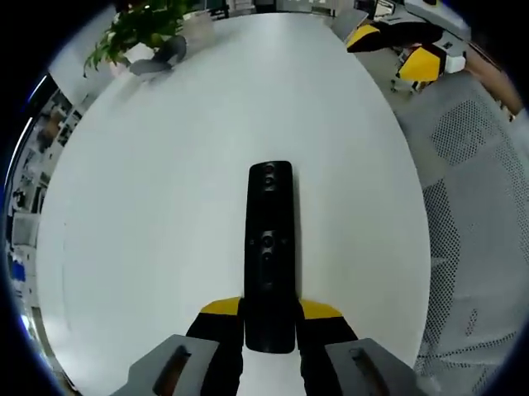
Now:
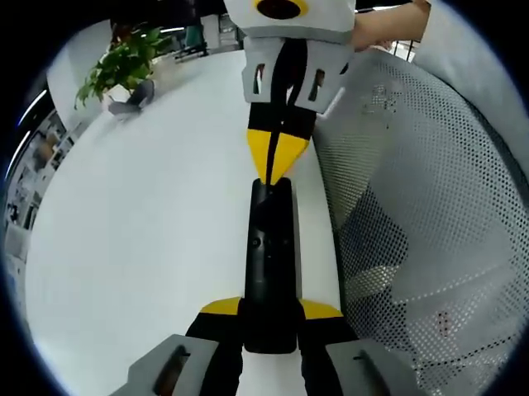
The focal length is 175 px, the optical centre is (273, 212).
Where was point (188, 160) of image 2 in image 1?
[278, 134]
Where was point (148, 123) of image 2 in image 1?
[189, 82]
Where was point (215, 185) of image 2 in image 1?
[329, 174]
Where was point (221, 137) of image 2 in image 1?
[313, 111]
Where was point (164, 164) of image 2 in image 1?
[242, 135]
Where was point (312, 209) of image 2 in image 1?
[417, 213]
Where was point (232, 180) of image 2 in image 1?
[347, 171]
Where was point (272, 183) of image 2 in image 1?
moved
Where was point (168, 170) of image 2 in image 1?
[251, 144]
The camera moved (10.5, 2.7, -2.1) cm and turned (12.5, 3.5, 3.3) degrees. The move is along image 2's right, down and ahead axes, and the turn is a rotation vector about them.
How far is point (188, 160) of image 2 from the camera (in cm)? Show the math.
In image 1: (278, 134)
Lens distortion: too large to triangulate
Depth by eye ≈ 20.5 cm
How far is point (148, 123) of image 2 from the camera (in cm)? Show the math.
In image 1: (189, 82)
Lens distortion: too large to triangulate
Depth by eye ≈ 28.5 cm
